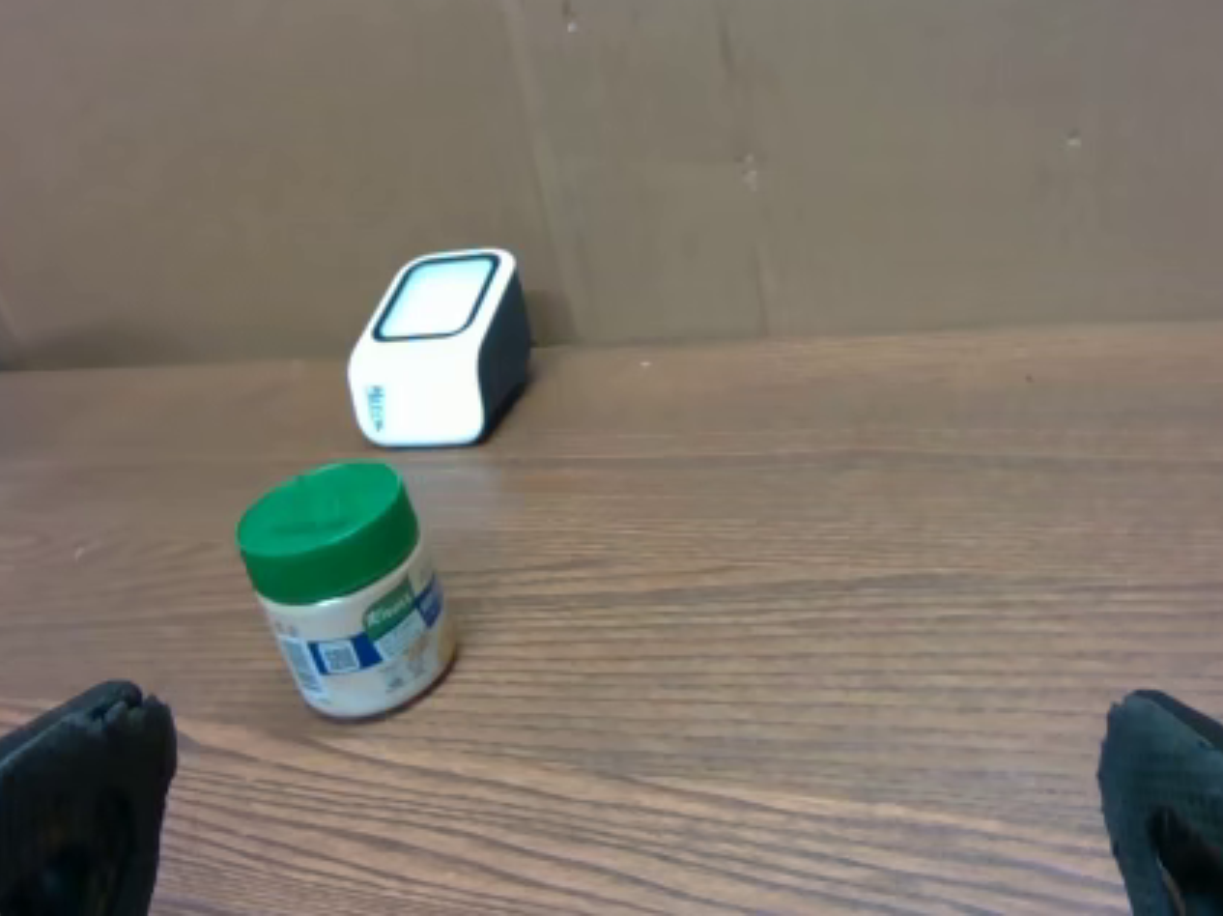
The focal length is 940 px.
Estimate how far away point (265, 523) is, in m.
0.361
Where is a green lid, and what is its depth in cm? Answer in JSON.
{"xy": [331, 526], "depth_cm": 35.1}
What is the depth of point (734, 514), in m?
0.461
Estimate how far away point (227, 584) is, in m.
0.488
